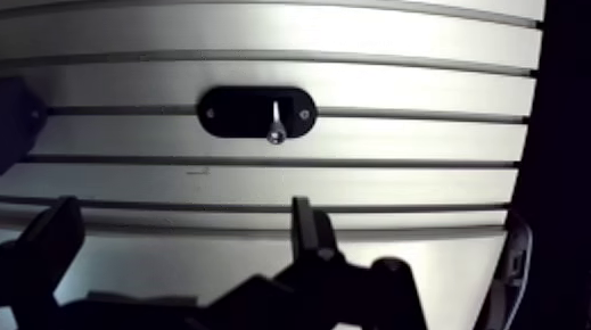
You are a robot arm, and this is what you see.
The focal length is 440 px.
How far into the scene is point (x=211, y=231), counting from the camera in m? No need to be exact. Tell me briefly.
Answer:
Approximately 0.43 metres.
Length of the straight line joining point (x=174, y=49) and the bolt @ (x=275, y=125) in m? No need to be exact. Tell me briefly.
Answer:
Straight line: 0.11 metres.
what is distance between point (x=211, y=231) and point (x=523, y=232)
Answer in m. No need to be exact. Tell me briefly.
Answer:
Roughly 0.35 metres in a straight line.
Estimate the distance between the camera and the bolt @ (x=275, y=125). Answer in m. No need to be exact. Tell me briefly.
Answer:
0.34 metres, roughly.
